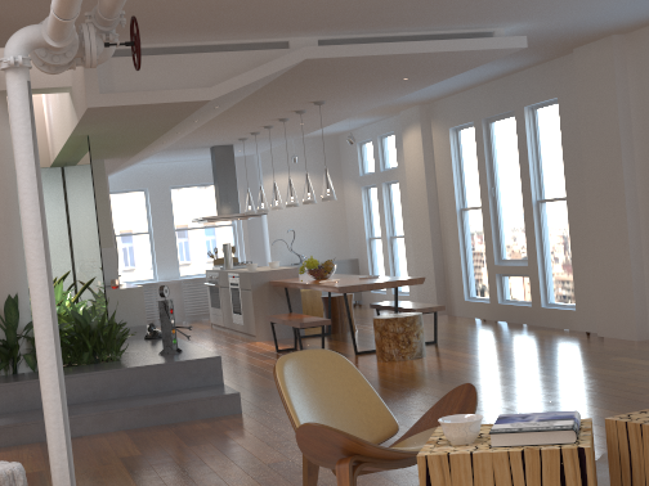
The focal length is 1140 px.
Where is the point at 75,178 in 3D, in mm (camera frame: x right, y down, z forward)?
(-2528, -656, 11672)

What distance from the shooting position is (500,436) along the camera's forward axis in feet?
12.0

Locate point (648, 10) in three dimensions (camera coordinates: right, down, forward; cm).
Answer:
(252, -180, 891)

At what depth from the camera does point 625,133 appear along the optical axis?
33.0ft

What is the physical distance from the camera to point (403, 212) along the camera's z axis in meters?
15.8

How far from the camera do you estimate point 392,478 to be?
222 inches

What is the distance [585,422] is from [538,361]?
5519mm

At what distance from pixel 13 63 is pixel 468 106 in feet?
29.3

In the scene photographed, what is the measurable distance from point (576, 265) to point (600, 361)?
239 centimetres

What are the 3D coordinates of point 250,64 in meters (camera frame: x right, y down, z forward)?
(-0.54, -1.31, 8.49)

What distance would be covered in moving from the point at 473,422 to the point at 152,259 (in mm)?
14755

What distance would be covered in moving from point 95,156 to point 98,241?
2540mm

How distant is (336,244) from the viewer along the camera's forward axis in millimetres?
18327

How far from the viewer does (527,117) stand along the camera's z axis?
474 inches

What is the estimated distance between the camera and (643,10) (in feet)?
29.1

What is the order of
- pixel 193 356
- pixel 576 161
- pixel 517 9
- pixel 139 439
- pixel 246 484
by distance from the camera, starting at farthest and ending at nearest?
pixel 576 161, pixel 193 356, pixel 517 9, pixel 139 439, pixel 246 484

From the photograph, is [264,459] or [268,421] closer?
[264,459]

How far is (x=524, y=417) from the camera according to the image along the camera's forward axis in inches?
152

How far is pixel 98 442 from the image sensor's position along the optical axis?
7.55m

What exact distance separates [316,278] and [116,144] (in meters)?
2.81

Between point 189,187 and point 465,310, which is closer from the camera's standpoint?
point 465,310

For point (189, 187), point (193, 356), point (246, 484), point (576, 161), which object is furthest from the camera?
point (189, 187)

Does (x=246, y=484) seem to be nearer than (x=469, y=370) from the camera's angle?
Yes
